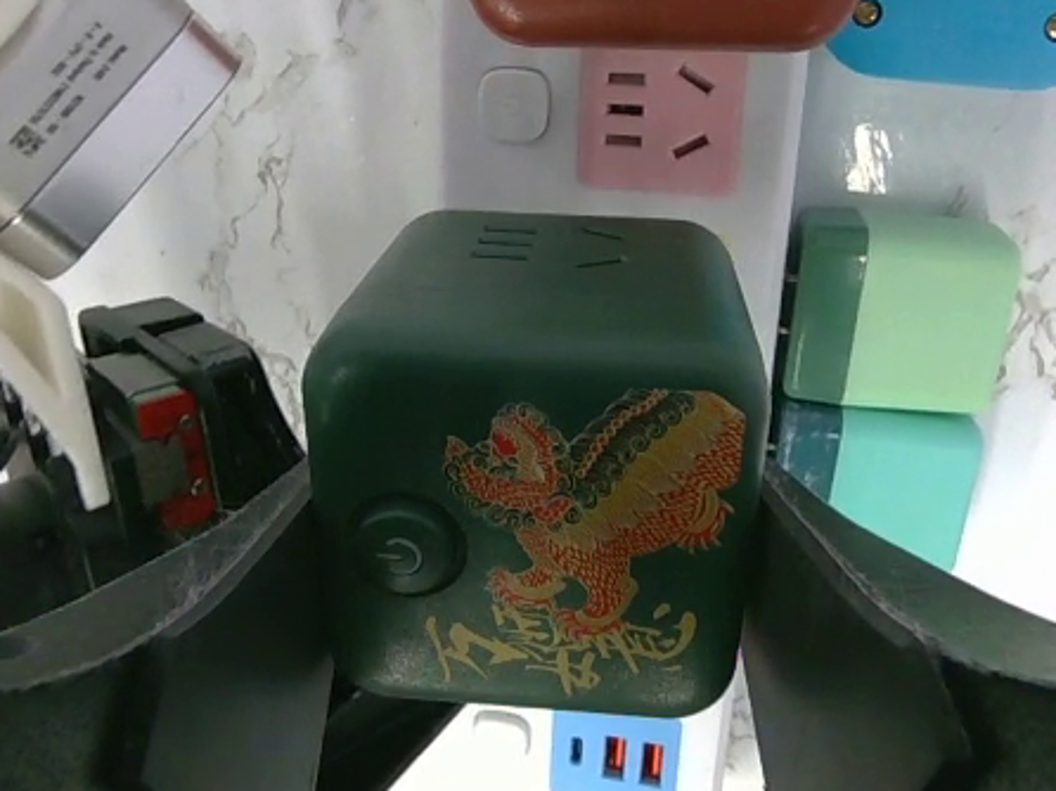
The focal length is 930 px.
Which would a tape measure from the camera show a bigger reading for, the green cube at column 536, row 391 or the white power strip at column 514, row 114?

the white power strip

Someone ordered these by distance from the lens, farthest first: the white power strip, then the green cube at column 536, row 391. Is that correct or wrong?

correct

